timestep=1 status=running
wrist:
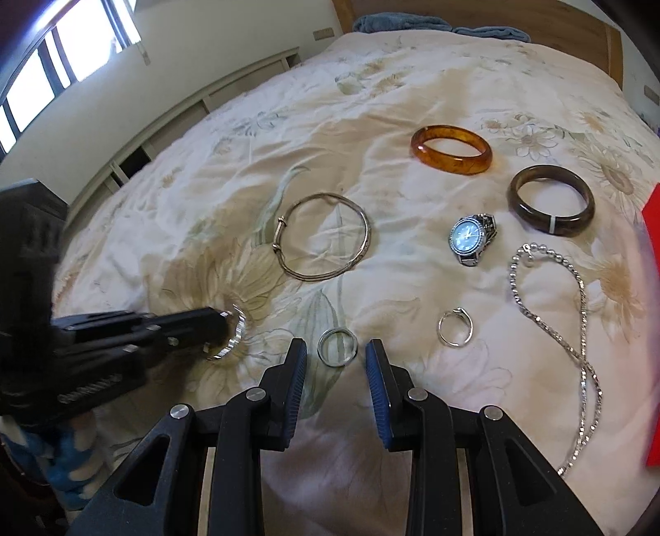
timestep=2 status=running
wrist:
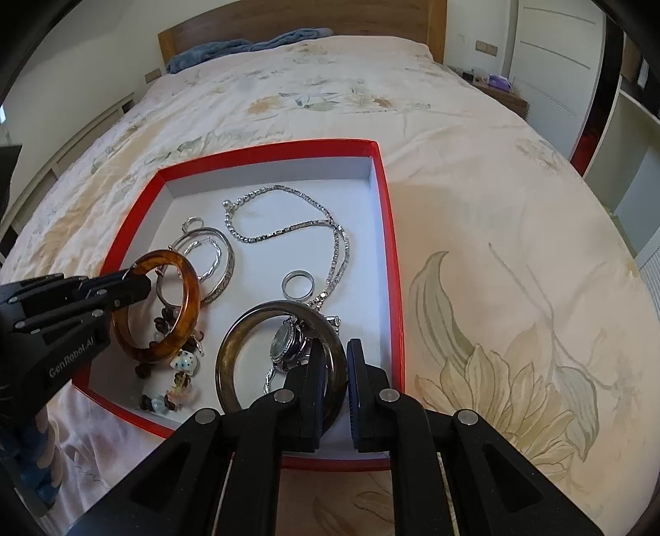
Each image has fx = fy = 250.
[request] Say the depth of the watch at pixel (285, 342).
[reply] ~12.5 cm
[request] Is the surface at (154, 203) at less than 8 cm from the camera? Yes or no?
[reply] no
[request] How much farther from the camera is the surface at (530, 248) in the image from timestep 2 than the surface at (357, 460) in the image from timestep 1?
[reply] 5.9 cm
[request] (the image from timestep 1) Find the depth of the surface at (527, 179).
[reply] ~15.0 cm
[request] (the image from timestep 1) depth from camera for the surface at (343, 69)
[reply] ~48.7 cm
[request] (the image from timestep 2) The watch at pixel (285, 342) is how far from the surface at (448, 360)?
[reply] ~8.8 cm
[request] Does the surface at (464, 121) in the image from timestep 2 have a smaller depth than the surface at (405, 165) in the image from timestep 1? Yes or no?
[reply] no
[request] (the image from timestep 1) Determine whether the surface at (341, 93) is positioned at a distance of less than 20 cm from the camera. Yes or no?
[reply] no
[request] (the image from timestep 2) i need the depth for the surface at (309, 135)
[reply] ~25.2 cm
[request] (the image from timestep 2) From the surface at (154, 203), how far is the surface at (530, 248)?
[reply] ~32.0 cm
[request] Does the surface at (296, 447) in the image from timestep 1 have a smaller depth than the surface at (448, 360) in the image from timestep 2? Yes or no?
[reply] yes
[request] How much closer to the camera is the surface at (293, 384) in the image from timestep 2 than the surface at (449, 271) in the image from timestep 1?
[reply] 4.4 cm
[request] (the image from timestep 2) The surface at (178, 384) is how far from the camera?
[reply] ~11.9 cm
